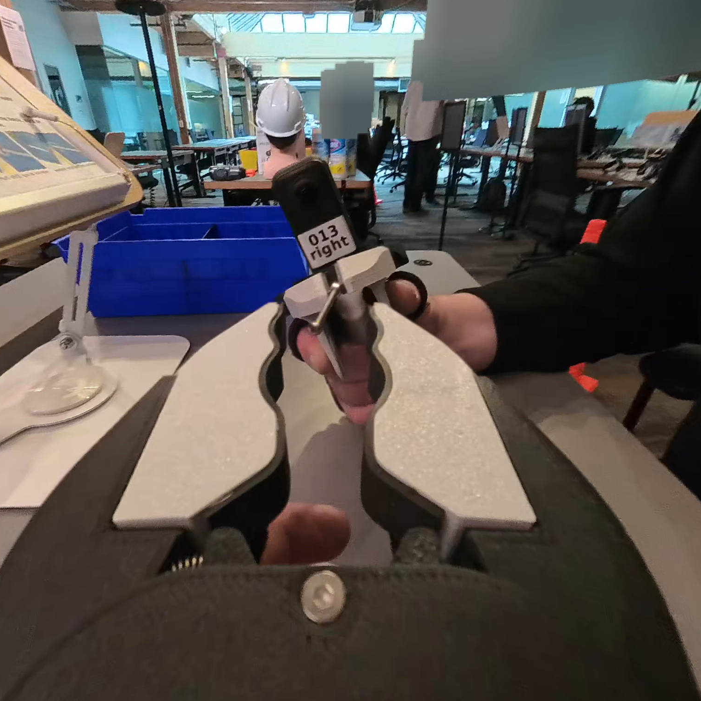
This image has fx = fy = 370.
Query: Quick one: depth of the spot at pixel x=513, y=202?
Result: 395.3 cm
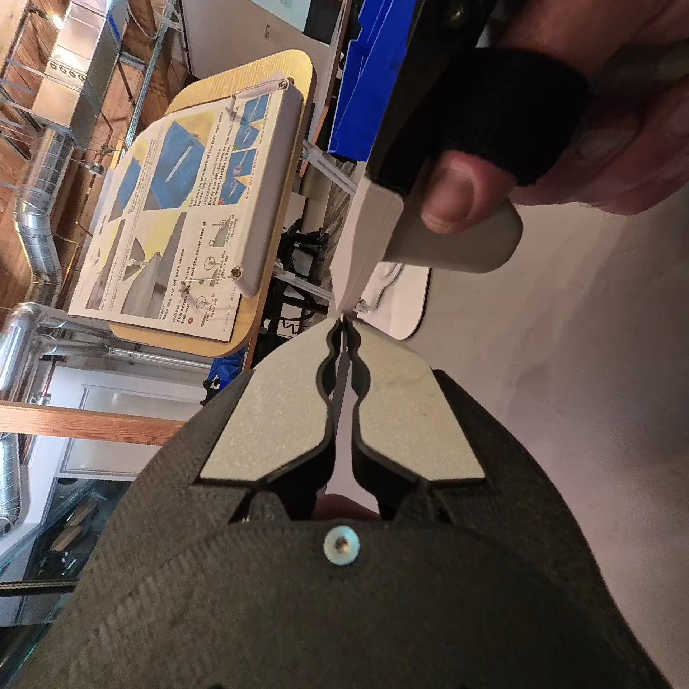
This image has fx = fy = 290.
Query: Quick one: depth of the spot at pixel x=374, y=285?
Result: 40.2 cm
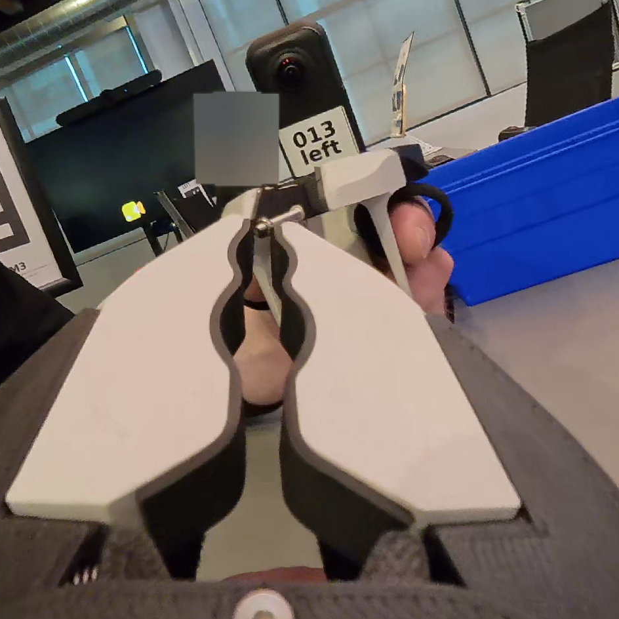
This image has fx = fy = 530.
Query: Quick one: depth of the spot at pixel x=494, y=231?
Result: 44.1 cm
